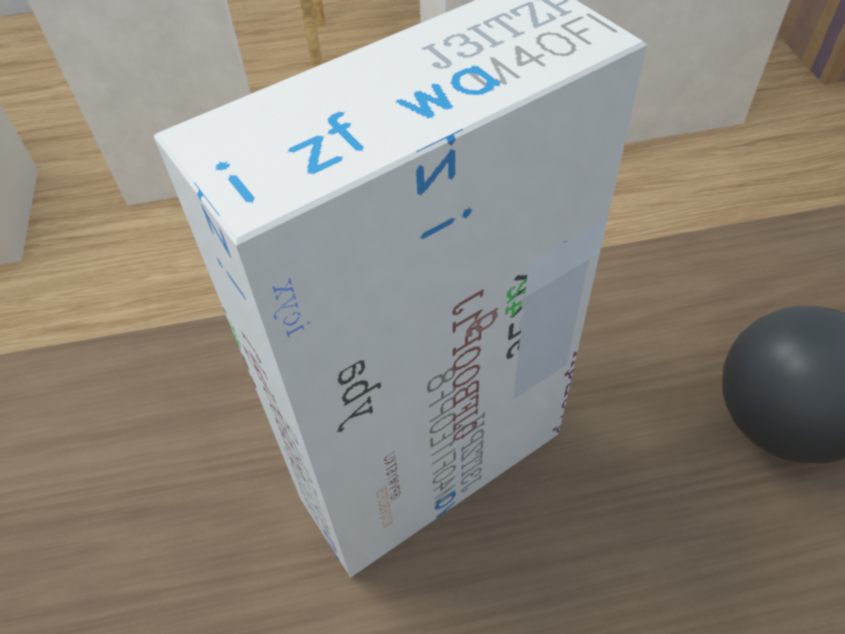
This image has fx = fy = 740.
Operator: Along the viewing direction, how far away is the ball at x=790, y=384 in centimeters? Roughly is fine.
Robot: Approx. 24 cm.
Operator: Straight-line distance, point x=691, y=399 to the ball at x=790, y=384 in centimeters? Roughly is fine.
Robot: Approx. 6 cm.
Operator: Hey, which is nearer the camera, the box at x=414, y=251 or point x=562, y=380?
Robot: The box at x=414, y=251.
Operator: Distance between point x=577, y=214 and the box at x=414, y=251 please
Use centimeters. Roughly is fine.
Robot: Approx. 5 cm.
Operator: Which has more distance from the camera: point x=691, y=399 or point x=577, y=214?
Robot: Point x=691, y=399.
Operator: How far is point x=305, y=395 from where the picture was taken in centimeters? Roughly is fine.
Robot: Approx. 17 cm.
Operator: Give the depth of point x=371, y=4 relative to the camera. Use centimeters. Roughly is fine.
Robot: Approx. 217 cm.
